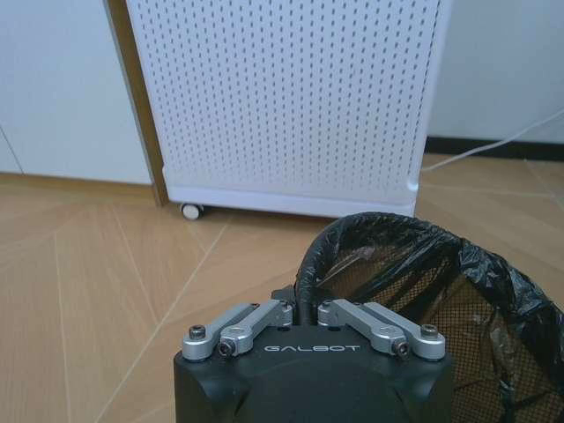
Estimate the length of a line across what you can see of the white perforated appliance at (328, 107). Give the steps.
Physical span ~ 54.1 cm
Edges: (152, 107), (430, 107)
Span in pixels = 430 - 152 = 278 px
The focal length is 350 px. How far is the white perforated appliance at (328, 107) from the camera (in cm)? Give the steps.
Depth = focal length * physical span / span in pixels = 350 * 54.1 / 278 = 68.1 cm
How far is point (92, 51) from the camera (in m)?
0.704
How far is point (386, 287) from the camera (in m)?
0.277
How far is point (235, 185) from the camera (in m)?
0.769
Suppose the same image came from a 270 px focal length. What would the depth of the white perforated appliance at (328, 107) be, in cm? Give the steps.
Depth = focal length * physical span / span in pixels = 270 * 54.1 / 278 = 52.5 cm
